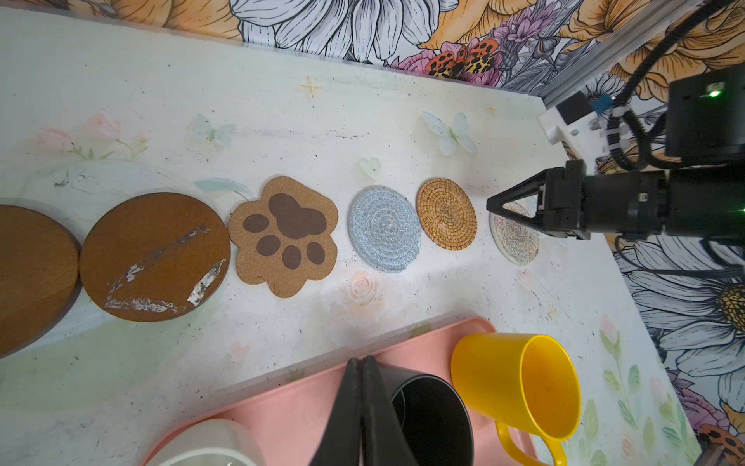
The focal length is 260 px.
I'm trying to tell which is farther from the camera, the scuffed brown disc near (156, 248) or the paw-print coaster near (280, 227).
the paw-print coaster

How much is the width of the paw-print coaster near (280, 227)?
4.6 in

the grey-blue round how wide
4.2 in

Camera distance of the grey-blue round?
13.3 in

